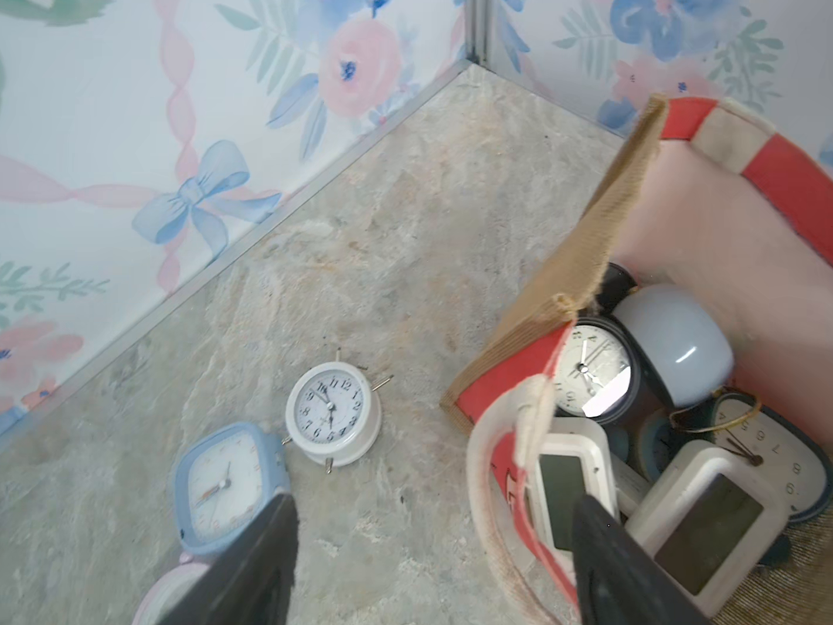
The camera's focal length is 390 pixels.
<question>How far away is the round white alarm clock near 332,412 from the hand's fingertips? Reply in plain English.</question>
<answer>The straight-line distance between the gripper tips and the round white alarm clock near 332,412 is 30.3 cm.</answer>
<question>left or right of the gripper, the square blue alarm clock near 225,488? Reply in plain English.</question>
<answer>To grasp the square blue alarm clock near 225,488, the jaws have to slide left.</answer>
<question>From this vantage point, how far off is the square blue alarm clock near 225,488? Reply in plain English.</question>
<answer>The distance between the lens and the square blue alarm clock near 225,488 is 35.3 cm.</answer>
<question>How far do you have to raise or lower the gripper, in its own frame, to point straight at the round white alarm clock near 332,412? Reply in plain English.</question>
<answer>The up/down move of the end effector in its own frame that lines it up with the round white alarm clock near 332,412 is 18.1 cm down.</answer>
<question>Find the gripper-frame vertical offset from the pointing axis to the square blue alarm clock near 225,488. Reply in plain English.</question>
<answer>In the end effector's frame, the vertical correction needed to align with the square blue alarm clock near 225,488 is 22.3 cm down.</answer>
